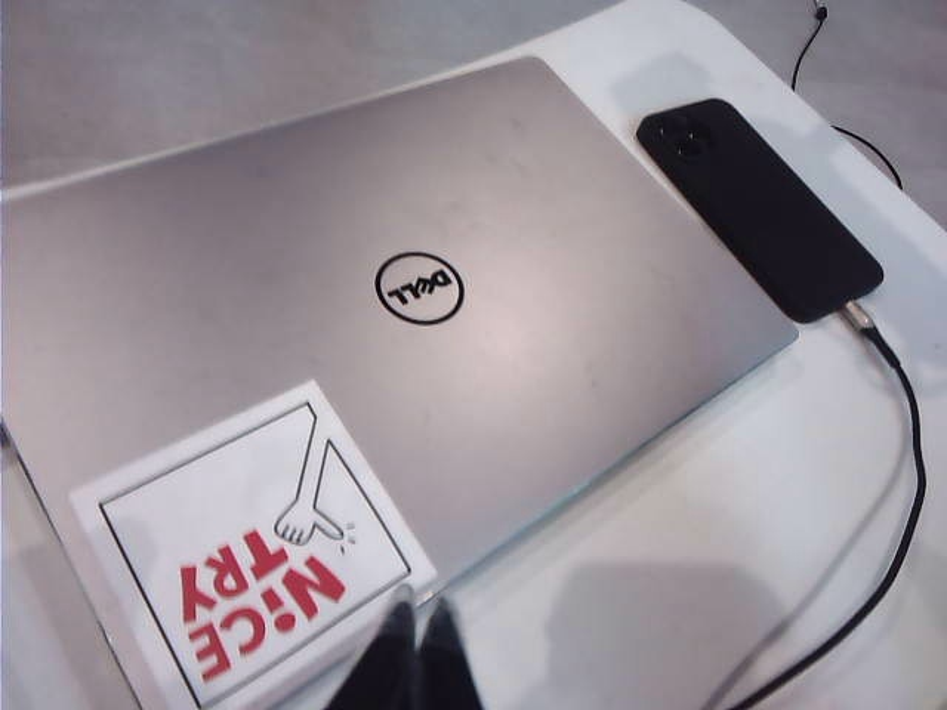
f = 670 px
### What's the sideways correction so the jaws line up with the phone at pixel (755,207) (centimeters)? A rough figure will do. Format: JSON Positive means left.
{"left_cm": -17}

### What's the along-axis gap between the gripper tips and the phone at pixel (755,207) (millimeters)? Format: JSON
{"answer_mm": 330}

